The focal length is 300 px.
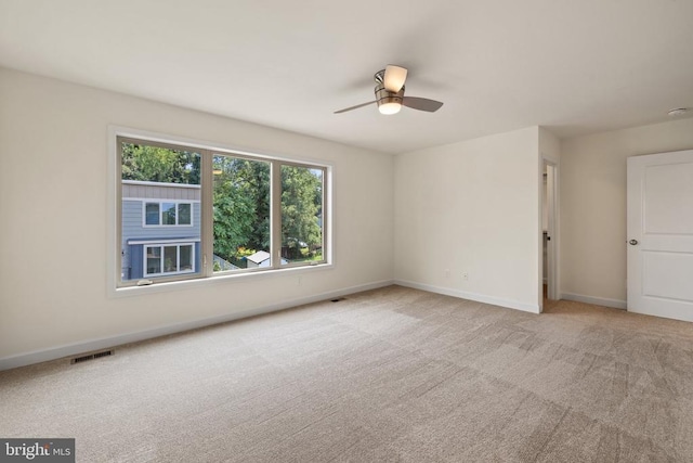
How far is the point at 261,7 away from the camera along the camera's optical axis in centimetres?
183

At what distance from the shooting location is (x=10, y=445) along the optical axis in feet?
5.69

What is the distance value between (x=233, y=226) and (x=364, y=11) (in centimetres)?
300

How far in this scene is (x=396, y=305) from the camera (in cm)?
452

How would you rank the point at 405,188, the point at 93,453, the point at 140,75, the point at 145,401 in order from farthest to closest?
the point at 405,188, the point at 140,75, the point at 145,401, the point at 93,453

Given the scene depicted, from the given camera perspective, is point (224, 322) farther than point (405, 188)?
No

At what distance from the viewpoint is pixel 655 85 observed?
111 inches

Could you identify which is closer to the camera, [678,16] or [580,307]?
[678,16]

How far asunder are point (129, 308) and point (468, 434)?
10.9ft

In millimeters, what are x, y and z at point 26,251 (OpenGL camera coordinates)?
(-2810, -171, -2650)

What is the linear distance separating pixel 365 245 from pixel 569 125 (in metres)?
3.43

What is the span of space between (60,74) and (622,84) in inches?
199

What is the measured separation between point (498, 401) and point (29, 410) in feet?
10.5

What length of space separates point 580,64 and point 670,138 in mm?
2715

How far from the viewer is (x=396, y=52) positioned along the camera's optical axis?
2285 mm

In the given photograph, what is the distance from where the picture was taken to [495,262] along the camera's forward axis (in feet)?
14.9

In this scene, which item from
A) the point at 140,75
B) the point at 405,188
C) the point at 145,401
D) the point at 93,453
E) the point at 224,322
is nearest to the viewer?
the point at 93,453

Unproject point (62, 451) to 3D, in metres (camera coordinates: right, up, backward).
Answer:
(-1.60, -1.24, -1.70)

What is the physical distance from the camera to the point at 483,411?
6.63 feet

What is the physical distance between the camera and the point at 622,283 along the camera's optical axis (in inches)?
170

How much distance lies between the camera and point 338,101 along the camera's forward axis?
10.6ft

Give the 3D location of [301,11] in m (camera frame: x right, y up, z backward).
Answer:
(-0.28, 1.35, -1.86)

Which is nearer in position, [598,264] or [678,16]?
[678,16]
